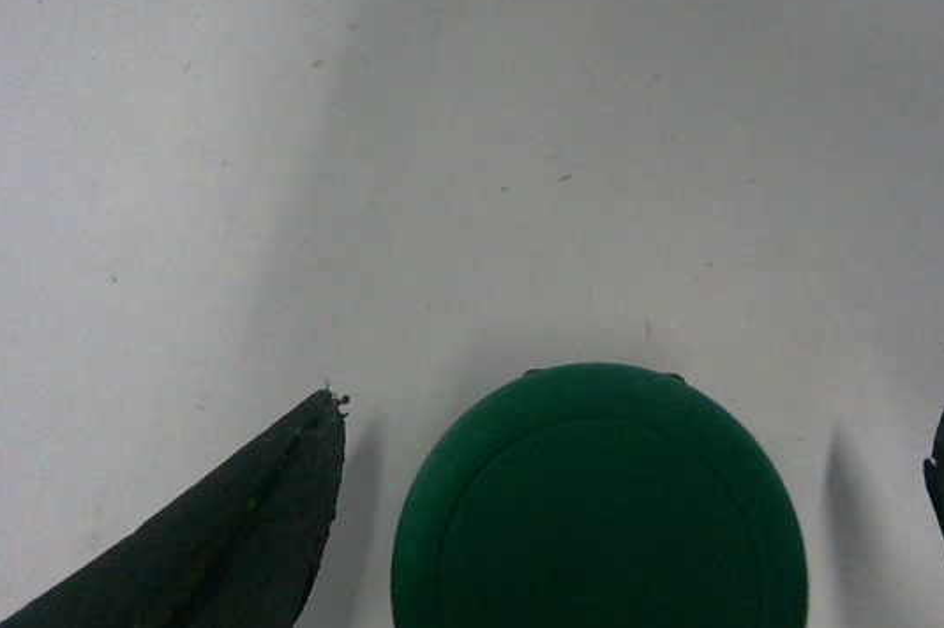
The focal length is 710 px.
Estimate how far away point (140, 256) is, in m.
0.146
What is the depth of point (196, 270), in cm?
14.5
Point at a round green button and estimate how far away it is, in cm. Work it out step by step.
Location: (599, 517)
Edge pixels: (403, 515), (794, 515)
Span in pixels = 794 − 403 = 391 px
Actual span ≈ 4.5 cm
Distance = focal length × actual span / span in pixels = 710 × 4.5 / 391 = 8.2 cm
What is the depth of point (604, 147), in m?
0.151
